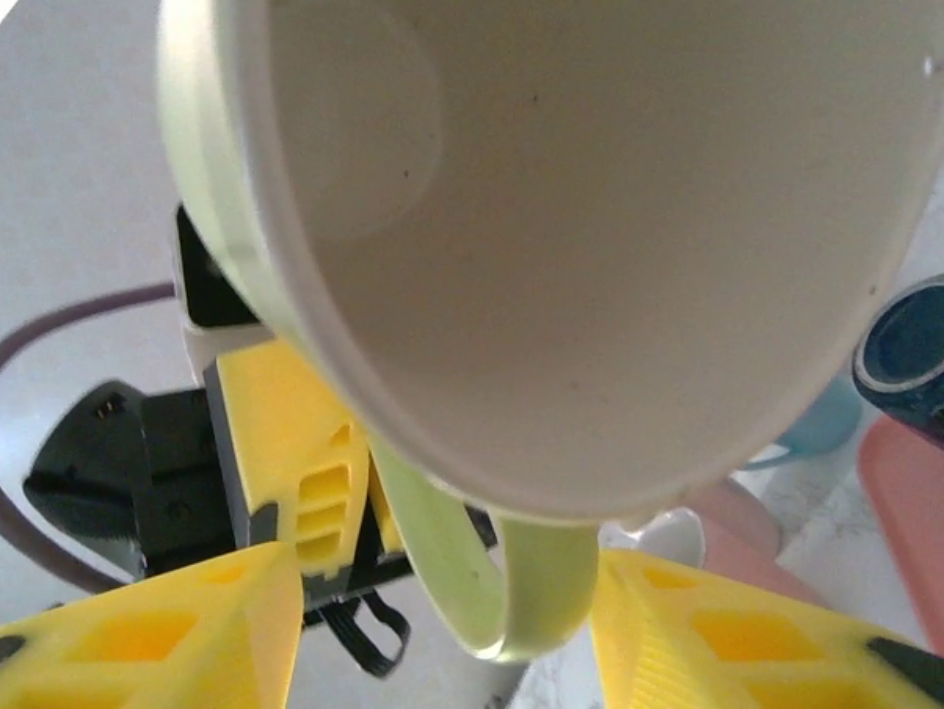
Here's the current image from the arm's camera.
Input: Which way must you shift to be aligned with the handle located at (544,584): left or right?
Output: Right, that's it.
